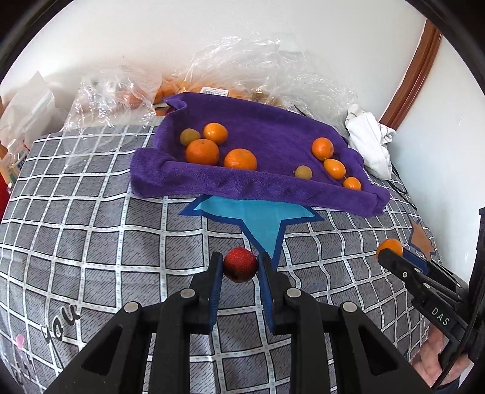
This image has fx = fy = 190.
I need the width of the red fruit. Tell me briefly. The red fruit: about 2.1 centimeters.
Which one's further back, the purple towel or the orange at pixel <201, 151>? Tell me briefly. Probably the purple towel.
